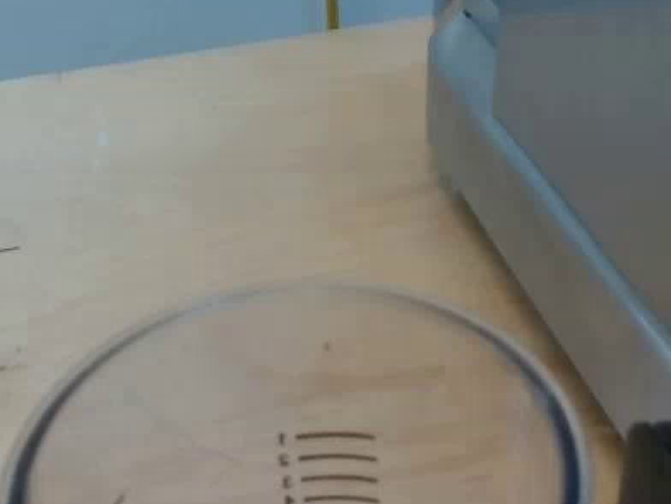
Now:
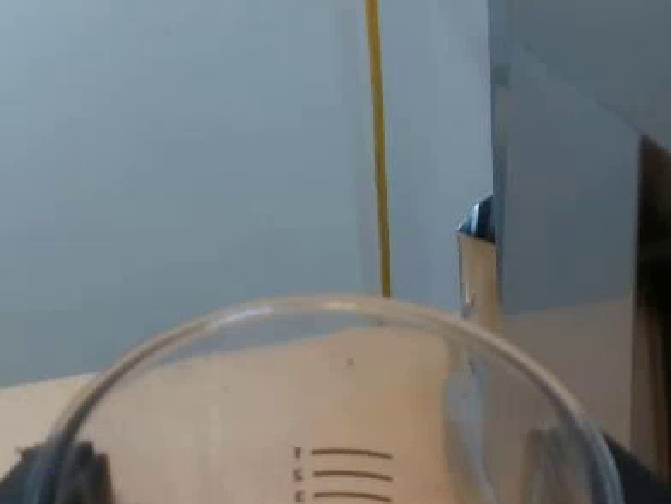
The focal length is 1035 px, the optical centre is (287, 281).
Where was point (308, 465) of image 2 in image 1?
moved
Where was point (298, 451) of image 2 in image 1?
moved
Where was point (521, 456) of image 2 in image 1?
moved
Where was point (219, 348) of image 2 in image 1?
moved
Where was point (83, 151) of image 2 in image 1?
out of view
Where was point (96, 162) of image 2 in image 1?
out of view
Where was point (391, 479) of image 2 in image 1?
moved
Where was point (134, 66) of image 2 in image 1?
out of view
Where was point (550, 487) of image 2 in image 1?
on the gripper
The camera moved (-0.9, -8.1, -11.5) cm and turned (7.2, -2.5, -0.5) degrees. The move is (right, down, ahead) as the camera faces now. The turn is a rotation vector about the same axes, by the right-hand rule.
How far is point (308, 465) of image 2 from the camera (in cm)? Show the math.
In image 1: it moved, so can't triangulate
Depth ≈ 12.8 cm
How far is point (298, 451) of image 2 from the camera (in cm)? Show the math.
In image 1: it moved, so can't triangulate
Depth ≈ 12.7 cm
